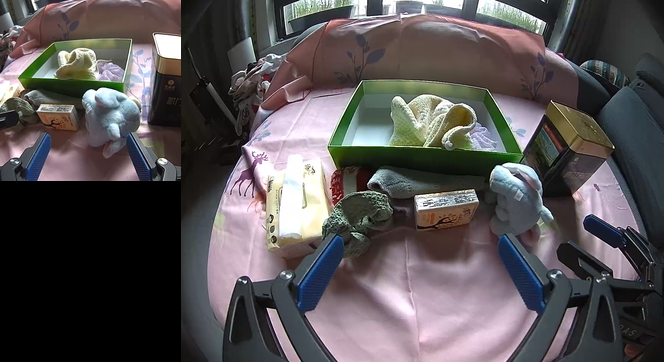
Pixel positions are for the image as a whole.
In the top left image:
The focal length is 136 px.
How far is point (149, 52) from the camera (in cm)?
41.8
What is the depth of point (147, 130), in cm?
23.2
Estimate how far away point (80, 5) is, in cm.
52.2
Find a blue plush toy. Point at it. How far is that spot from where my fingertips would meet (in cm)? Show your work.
Where the fingertips would meet: pixel (90, 136), depth ≈ 12.9 cm
Blue plush toy: pixel (112, 116), depth ≈ 18.3 cm
Ahead = object depth − fingertip depth = 18.3 − 12.9 = 5.4 cm
Right of the fingertips ≈ 3.0 cm
Down from the fingertips ≈ -1.3 cm
Straight-line distance = √(ahead² + right² + down²) = √(5.4² + 3.0² + (-1.3)²) = 6.3 cm
